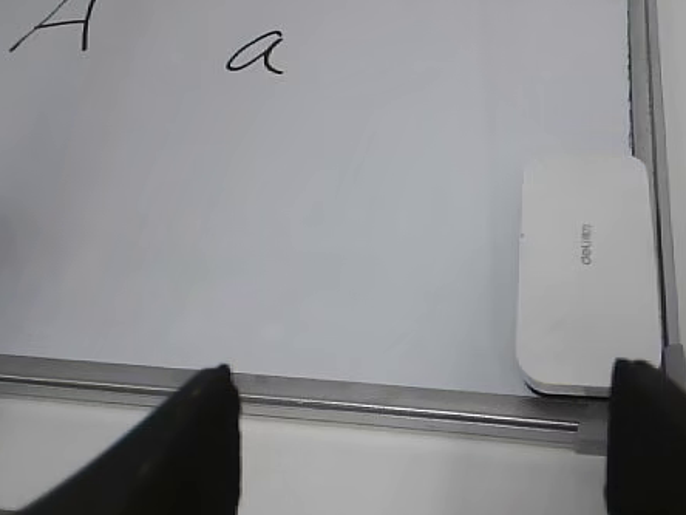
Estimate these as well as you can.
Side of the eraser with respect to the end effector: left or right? right
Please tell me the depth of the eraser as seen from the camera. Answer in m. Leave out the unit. 0.347
